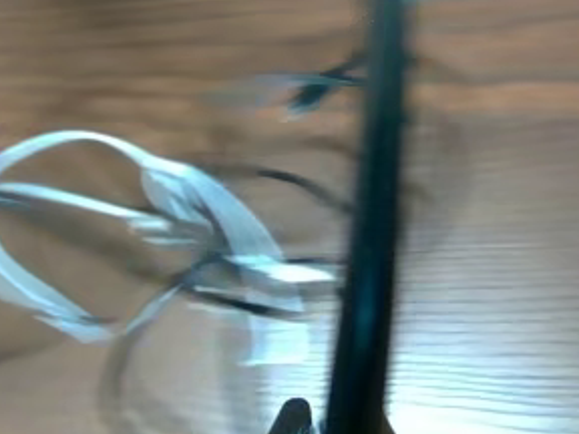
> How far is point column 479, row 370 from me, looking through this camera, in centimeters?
around 31.7 centimeters
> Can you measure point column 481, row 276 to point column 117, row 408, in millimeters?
around 226 millimeters
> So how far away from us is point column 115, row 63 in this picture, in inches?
around 14.8 inches
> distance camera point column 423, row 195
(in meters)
around 0.322 meters
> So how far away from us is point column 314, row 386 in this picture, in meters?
around 0.347 meters
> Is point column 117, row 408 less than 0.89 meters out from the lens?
yep
